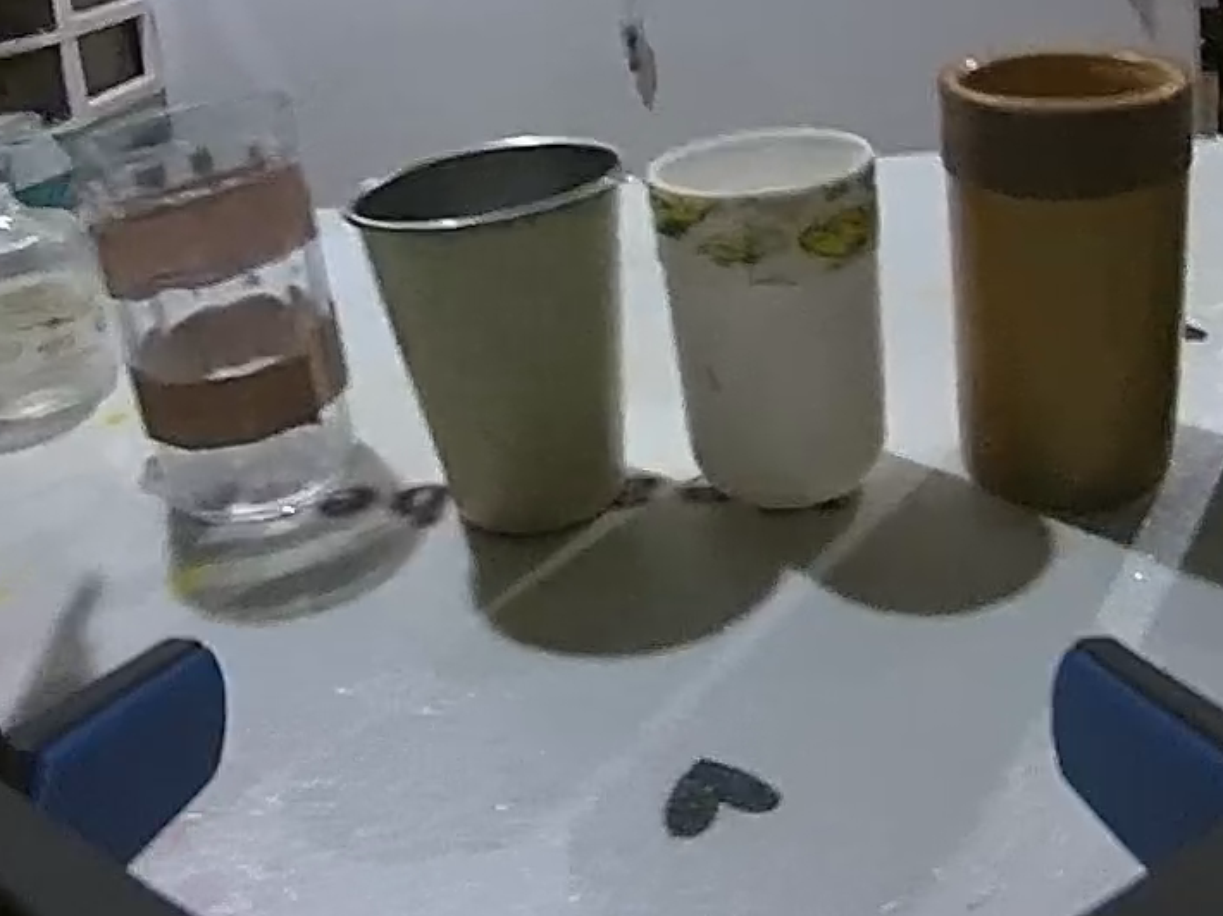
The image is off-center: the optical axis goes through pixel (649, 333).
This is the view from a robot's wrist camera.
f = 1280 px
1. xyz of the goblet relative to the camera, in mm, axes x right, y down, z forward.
(-261, -13, 489)
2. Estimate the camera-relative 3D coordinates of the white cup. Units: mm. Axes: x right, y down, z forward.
(31, -4, 329)
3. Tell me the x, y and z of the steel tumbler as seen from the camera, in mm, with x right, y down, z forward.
(-37, 1, 341)
